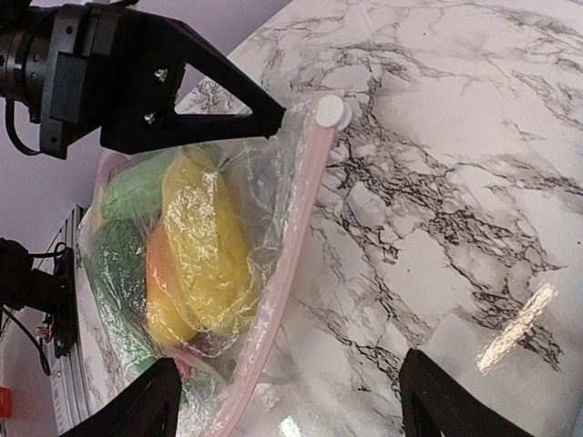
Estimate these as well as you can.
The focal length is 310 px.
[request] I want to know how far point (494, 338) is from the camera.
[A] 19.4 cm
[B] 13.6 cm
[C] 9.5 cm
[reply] B
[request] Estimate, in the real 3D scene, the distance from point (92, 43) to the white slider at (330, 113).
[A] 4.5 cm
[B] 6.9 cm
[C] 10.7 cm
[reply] C
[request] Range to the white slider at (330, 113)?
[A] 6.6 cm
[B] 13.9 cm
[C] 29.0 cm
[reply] B
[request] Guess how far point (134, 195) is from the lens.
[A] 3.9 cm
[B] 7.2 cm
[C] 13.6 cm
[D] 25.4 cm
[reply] D
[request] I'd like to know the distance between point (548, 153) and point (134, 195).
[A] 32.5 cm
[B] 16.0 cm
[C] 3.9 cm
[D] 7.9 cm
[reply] A
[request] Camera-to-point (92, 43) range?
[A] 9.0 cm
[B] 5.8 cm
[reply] A
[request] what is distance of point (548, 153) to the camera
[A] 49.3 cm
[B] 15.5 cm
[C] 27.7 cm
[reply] B
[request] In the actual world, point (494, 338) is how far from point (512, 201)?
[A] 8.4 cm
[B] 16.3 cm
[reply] A
